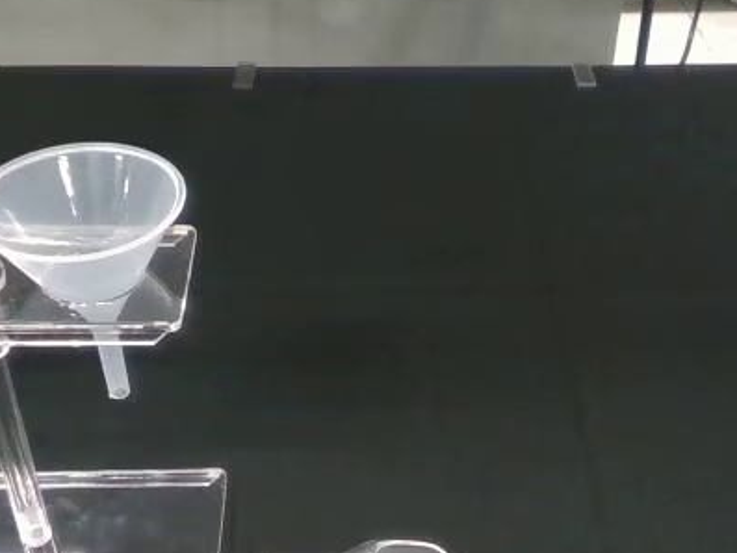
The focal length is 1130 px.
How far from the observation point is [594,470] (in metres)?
0.67

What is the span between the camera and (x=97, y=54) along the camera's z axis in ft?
4.97

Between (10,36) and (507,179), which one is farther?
(10,36)

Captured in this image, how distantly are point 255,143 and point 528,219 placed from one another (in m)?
0.24

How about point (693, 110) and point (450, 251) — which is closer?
point (450, 251)

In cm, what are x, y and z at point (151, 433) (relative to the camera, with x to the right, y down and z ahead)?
(-13.2, 9.5, 68.7)

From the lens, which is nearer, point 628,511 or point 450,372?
point 628,511

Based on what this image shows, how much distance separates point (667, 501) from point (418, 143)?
16.39 inches

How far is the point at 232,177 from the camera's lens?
0.92m

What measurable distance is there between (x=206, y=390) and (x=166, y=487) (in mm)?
84

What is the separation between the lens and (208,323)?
77.0cm

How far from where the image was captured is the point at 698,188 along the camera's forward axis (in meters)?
0.91

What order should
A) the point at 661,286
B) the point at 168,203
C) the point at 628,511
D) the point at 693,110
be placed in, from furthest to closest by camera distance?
the point at 693,110 → the point at 661,286 → the point at 628,511 → the point at 168,203

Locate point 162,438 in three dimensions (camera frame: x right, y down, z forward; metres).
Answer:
(-0.124, 0.098, 0.683)

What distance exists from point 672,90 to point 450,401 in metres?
0.47

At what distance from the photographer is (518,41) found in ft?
4.92

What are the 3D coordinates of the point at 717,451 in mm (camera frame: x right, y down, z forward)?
(210, 106, 679)

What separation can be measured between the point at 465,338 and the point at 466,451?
0.10 metres

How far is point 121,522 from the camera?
0.63 metres

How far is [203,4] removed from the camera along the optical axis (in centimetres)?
147.1

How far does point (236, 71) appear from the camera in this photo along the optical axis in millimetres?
1055

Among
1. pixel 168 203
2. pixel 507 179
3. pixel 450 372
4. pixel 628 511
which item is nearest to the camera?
pixel 168 203

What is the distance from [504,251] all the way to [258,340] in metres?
0.20
